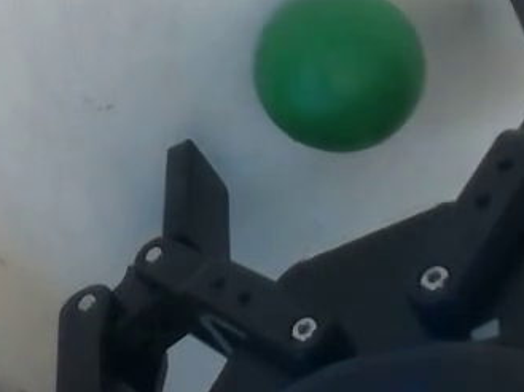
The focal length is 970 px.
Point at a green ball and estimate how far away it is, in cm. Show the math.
Position in the image: (338, 58)
Edges: (279, 8), (398, 128)
Apparent size = √((398 - 279)² + (128 - 8)²) = 169 px
True size ≈ 4.3 cm
Distance = focal length × true size / apparent size = 970 × 4.3 / 169 = 24.7 cm
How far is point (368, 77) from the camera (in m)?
0.236
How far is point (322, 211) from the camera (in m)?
0.314
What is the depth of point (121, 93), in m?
0.281
